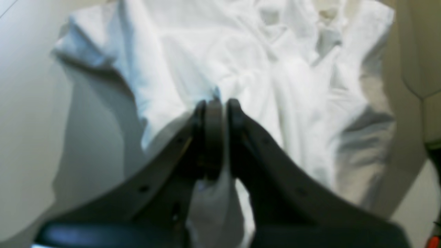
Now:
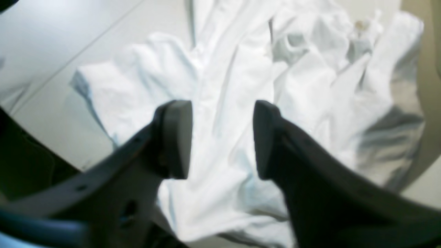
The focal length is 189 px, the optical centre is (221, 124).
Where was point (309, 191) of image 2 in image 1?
on the gripper
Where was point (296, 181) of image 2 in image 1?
on the gripper
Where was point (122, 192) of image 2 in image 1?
on the gripper
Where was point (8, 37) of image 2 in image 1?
out of view
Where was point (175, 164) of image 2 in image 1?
on the gripper
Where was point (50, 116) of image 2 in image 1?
out of view
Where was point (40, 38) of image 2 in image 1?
out of view
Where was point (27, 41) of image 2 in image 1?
out of view
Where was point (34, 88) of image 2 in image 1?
out of view
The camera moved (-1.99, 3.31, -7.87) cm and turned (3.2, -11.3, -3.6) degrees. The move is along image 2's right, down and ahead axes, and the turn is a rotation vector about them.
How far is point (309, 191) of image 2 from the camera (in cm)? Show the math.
In image 1: it moves with the camera, so can't triangulate
Estimated depth ≈ 6.7 cm
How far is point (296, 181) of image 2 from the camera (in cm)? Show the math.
In image 1: it moves with the camera, so can't triangulate
Estimated depth ≈ 7.3 cm
